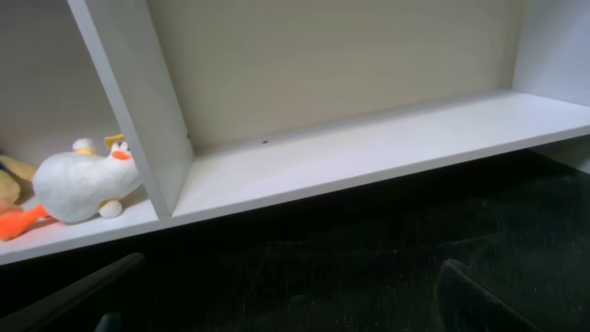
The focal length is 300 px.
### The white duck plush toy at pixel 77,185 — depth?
About 30.7 centimetres from the camera.

